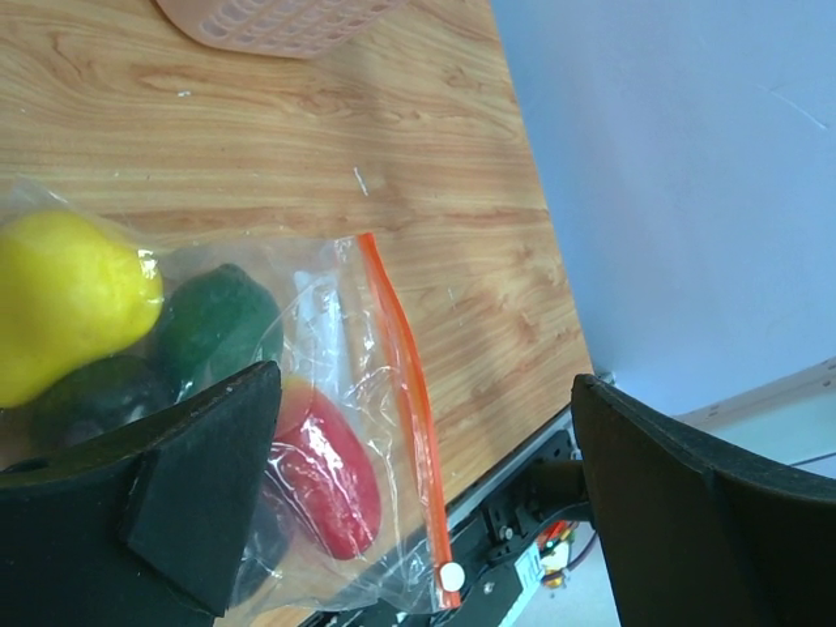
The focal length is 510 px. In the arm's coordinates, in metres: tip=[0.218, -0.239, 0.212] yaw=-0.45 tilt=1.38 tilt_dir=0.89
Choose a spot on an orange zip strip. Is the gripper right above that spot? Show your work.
Orange zip strip: at (413, 397)
Going straight down, the gripper lands at: (144, 443)
Offset right in the image ~ 0.123 m
Offset up in the image ~ 0.038 m
Image right, in the arm's axes = (cos(yaw), sin(yaw)) = (cos(-0.45), sin(-0.45)) = (0.900, -0.435)
Image up, in the arm's axes = (-sin(yaw), cos(yaw)) = (0.435, 0.900)
Move = offset right * image right + offset up * image up = 0.123 * (0.900, -0.435) + 0.038 * (0.435, 0.900) = (0.127, -0.019) m
Goal = tip + move = (0.218, -0.239) + (0.127, -0.019) = (0.345, -0.258) m
Distance to move = sqrt(0.127**2 + (-0.019)**2) = 0.128 m
Lined up (within 0.02 m)? 0.128 >= 0.02, so no
